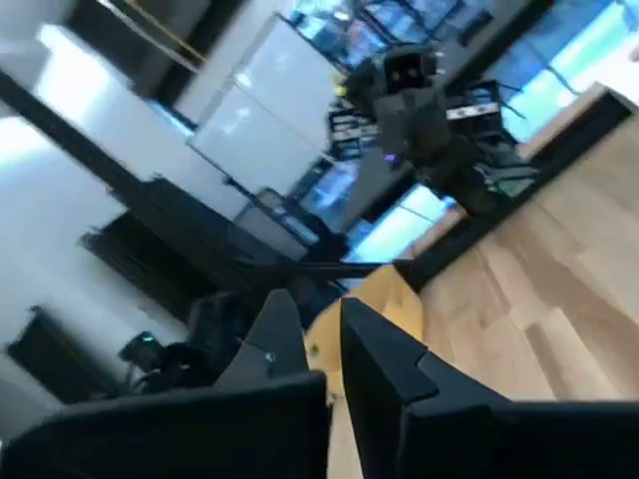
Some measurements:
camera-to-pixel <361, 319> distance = 9.9cm
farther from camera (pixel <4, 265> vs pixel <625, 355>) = pixel <4, 265>
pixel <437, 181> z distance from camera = 62.2cm
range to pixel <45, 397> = 311.6cm
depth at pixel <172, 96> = 372.2cm
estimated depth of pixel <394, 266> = 66.1cm
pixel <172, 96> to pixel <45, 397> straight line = 260.7cm
